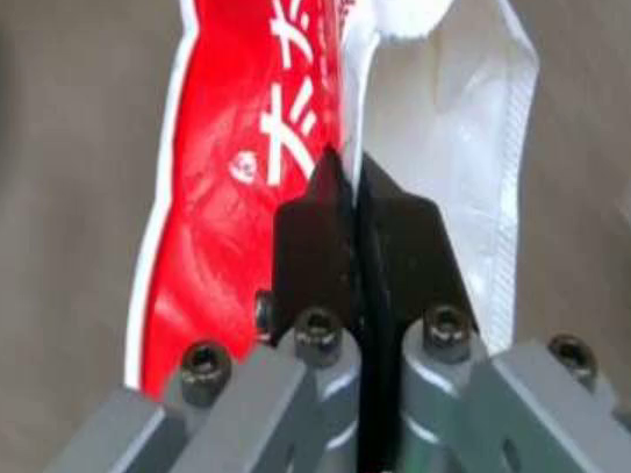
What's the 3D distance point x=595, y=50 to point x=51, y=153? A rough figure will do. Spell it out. five hundred forty-eight millimetres
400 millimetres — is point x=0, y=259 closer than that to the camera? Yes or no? no
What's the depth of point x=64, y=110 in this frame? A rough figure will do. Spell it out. six hundred thirty-eight millimetres
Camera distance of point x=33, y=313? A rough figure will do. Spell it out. five hundred sixty-nine millimetres
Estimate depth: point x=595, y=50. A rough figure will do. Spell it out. four hundred twenty-one millimetres
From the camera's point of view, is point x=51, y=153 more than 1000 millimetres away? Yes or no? no
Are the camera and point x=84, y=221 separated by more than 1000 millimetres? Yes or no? no
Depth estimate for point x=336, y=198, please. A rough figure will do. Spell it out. one hundred thirty-one millimetres
